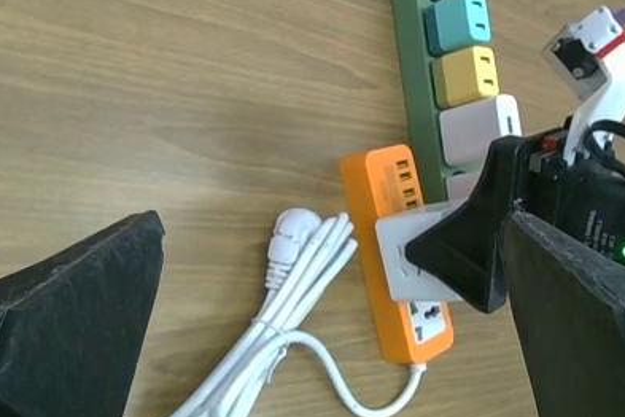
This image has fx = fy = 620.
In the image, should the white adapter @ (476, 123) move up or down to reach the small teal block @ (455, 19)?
Up
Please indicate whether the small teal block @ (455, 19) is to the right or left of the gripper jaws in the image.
Right
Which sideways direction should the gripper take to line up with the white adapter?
Right
